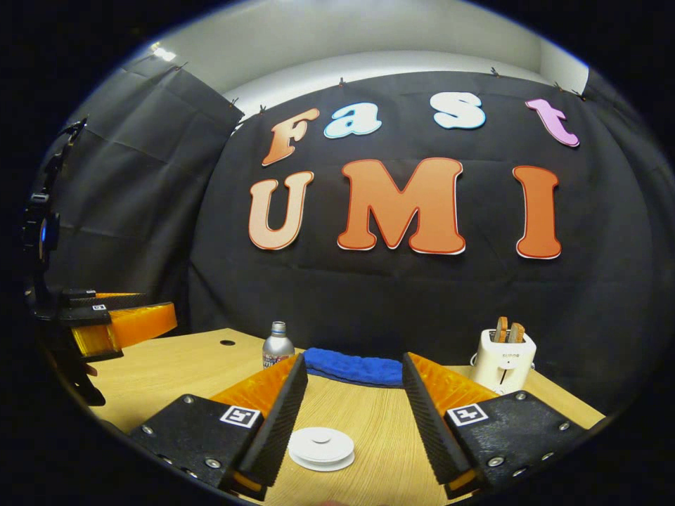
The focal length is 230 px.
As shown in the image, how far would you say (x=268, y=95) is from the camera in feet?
4.761

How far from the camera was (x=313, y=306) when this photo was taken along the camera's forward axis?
0.718 metres

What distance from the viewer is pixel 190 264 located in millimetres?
1054

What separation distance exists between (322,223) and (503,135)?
0.727m

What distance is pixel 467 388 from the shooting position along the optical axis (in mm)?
78

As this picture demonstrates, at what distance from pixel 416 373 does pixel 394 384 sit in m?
0.450

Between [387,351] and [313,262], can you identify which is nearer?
[387,351]

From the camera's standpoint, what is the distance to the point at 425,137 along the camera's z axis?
631 mm

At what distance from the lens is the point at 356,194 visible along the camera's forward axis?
70.1 centimetres

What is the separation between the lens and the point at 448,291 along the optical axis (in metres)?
0.544

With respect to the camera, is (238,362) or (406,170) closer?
(238,362)

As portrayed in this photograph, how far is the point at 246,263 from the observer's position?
2.886ft

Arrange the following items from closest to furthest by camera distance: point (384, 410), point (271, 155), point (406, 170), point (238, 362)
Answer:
point (384, 410) → point (238, 362) → point (406, 170) → point (271, 155)

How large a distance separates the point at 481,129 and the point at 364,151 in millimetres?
439

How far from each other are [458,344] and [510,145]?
2.358ft

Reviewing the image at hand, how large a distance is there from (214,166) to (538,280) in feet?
5.550

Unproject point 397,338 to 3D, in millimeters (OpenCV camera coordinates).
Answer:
(174, 285, 599)

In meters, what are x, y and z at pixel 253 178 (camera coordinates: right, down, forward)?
(-0.416, -0.416, 0.994)

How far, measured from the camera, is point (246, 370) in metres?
0.499

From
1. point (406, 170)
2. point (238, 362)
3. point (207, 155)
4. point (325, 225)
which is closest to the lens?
point (238, 362)

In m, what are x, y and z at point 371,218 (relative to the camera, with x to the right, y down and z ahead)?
(0.103, -0.119, 0.674)

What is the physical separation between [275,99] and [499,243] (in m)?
1.893

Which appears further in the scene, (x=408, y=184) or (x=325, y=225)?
(x=325, y=225)
